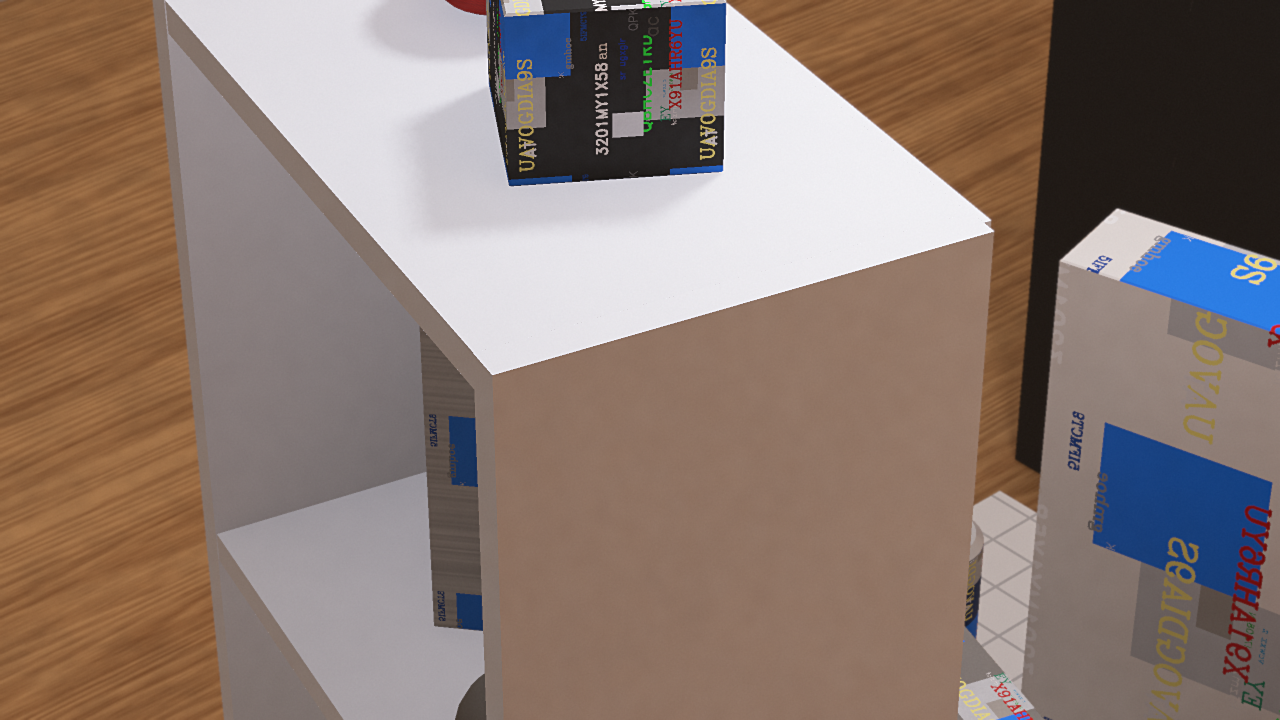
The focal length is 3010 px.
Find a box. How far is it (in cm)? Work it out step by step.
Location: (607, 88)
Edges: (490, 93), (724, 93)
Size in pixels = 724 - 490 = 234 px
Actual size ~ 8.3 cm
Distance = focal length * actual size / size in pixels = 3010 * 8.3 / 234 = 106.8 cm
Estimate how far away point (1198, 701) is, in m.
1.447
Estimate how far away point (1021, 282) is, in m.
3.459
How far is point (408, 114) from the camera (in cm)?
105.9
